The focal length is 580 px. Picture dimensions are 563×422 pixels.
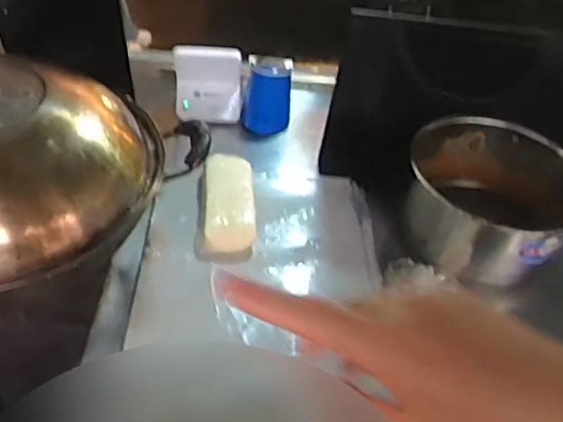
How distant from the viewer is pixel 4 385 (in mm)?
680

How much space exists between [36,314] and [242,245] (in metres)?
0.27

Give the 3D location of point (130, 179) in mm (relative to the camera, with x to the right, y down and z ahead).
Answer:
(-176, -37, 682)

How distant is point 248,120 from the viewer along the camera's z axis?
1020mm

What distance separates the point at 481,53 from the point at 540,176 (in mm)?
369

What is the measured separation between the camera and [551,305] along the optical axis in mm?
850

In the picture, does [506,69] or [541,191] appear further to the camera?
[506,69]

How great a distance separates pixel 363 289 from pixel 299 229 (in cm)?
12.9

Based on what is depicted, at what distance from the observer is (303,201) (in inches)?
35.50

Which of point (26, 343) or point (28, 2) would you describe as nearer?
point (26, 343)

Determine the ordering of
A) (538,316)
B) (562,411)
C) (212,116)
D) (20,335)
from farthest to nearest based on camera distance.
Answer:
(212,116), (538,316), (20,335), (562,411)

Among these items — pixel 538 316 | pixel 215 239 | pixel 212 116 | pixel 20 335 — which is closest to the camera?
pixel 20 335

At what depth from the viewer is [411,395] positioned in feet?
0.85

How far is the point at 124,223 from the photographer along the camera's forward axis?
65.2 centimetres

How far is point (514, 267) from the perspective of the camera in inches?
30.50

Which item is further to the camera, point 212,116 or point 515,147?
point 212,116

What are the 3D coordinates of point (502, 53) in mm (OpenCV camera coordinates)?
(394, -281, 1031)

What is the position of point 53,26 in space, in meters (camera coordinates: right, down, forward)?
(-0.414, -0.336, 1.065)

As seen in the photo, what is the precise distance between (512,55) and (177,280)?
683mm

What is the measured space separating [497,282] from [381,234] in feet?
0.65

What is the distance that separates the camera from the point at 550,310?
33.77 inches

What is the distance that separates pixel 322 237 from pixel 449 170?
0.24 metres

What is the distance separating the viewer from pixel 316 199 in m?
0.90
